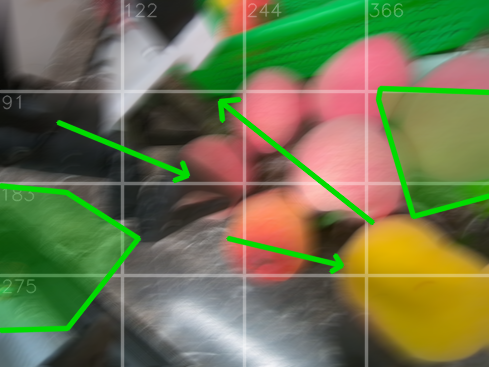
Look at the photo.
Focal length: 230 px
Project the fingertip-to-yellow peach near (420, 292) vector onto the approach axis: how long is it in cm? ~3 centimeters
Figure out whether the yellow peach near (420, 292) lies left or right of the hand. right
